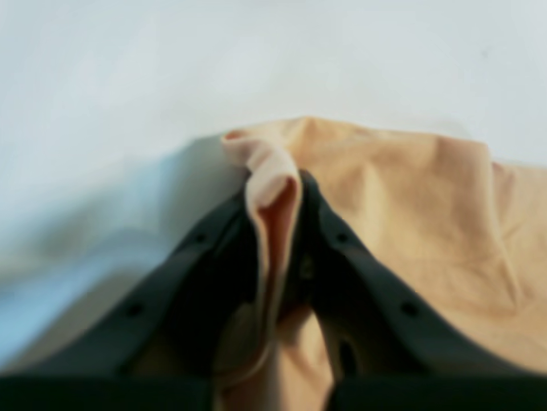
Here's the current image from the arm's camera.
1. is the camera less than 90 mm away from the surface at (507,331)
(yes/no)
no
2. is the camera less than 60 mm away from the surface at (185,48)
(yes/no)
no
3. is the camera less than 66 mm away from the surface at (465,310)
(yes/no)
no
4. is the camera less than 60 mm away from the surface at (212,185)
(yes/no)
no
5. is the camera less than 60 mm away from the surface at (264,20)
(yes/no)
no
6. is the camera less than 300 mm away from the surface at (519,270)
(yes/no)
yes
